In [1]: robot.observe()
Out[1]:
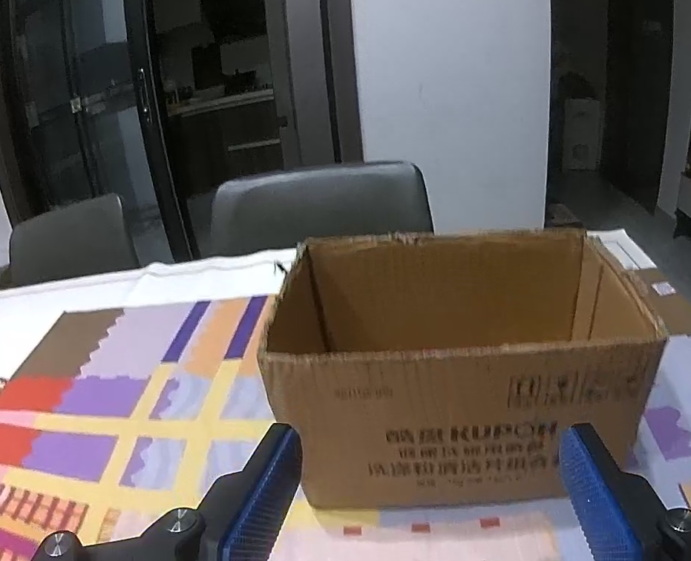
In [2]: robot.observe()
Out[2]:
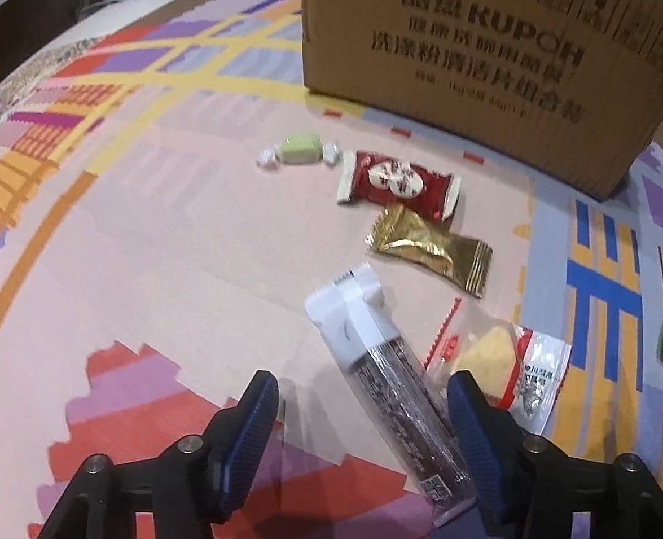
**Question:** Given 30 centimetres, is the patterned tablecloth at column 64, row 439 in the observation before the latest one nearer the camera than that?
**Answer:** no

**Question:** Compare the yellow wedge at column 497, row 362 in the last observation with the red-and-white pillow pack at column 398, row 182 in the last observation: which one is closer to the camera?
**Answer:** the yellow wedge

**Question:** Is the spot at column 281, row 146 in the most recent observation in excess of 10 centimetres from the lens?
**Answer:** yes

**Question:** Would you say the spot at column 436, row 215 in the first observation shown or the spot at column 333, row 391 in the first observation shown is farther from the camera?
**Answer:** the spot at column 436, row 215 in the first observation shown

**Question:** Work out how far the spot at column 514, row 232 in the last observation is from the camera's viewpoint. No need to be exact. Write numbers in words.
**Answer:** seventeen centimetres

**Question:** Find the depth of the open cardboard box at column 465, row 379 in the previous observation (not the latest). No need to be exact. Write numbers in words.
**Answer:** twenty-three centimetres

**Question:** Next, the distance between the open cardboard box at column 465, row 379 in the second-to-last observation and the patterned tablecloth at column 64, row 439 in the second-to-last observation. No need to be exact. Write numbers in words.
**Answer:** forty-four centimetres

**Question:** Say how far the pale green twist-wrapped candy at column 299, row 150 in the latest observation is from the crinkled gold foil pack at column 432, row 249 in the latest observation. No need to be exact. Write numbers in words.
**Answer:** ten centimetres

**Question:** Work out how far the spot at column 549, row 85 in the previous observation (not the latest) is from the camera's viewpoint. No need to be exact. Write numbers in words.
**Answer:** one hundred twenty-two centimetres

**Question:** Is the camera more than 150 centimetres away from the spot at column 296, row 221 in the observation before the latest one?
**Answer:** no

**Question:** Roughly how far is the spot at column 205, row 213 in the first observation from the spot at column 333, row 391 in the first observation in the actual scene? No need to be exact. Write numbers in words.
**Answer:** three hundred seven centimetres

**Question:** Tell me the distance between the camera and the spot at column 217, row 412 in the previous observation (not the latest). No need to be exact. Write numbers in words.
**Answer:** forty-three centimetres

